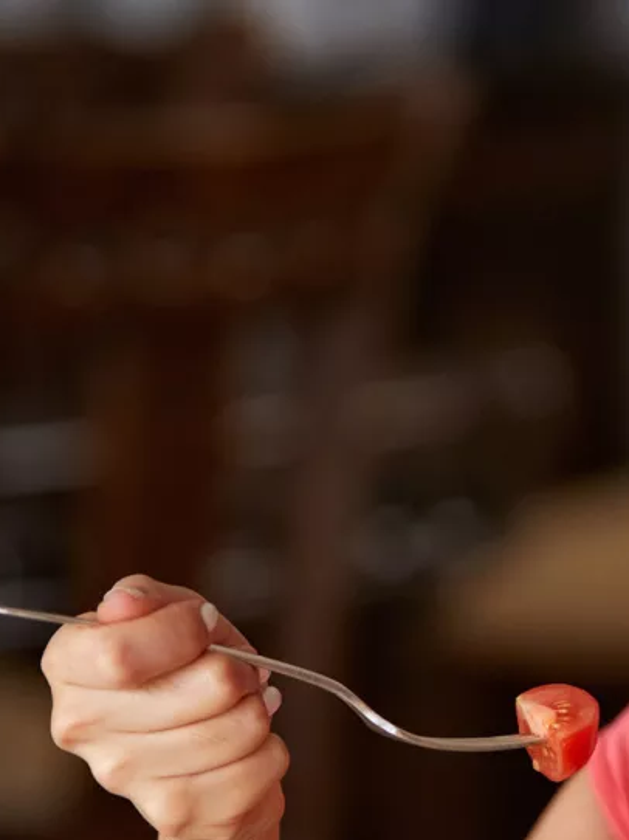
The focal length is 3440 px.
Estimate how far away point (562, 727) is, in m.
1.069
